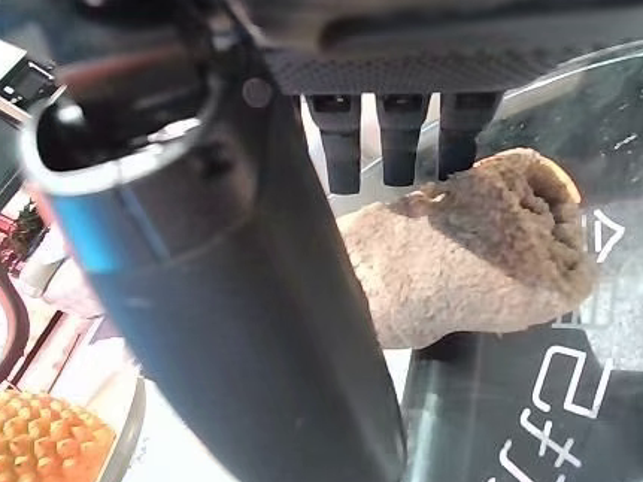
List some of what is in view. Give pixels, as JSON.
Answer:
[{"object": "cloth", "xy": [481, 255]}]

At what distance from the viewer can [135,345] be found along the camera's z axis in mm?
67

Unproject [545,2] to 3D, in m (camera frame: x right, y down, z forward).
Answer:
(0.025, -0.027, 0.047)

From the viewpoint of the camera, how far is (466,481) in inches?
6.76

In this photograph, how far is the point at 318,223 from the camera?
0.220 ft

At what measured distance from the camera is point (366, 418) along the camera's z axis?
3.11 inches

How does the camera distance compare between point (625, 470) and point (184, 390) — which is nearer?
point (184, 390)

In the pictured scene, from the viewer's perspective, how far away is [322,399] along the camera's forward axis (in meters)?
0.073

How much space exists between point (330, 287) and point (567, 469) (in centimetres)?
12.6

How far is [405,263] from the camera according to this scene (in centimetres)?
16.5

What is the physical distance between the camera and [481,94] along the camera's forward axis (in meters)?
0.107

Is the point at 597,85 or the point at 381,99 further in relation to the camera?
the point at 597,85

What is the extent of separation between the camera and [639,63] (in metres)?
0.207

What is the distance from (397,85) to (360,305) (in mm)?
39

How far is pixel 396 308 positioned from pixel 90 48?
135mm

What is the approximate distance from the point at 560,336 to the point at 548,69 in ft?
0.429

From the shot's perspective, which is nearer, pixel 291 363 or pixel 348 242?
pixel 291 363

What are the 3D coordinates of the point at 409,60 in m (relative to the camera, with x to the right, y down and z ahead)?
(0.013, -0.028, 0.066)
